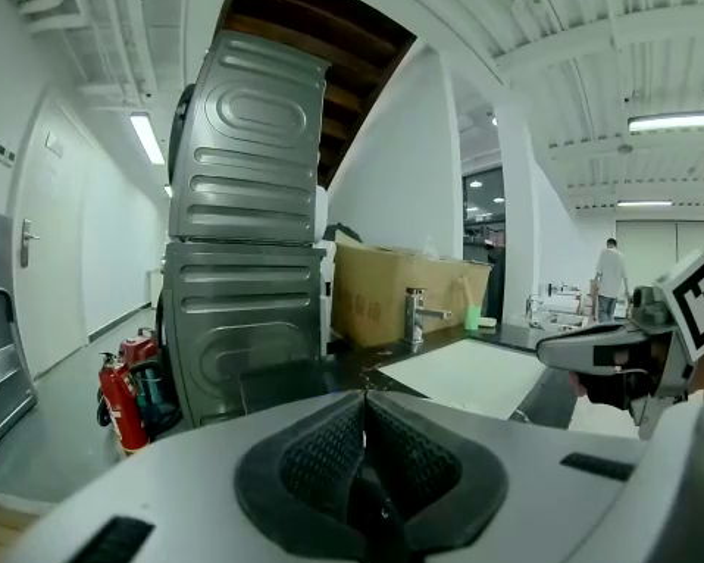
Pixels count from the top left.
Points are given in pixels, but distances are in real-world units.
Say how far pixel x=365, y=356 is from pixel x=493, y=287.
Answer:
1.64 m.
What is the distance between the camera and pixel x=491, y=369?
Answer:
0.46 m.
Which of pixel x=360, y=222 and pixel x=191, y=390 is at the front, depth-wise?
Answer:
Pixel x=191, y=390.
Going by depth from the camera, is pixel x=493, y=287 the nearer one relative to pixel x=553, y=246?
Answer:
Yes.
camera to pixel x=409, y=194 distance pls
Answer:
1.41 m.
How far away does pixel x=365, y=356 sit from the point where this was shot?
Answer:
0.56 m.
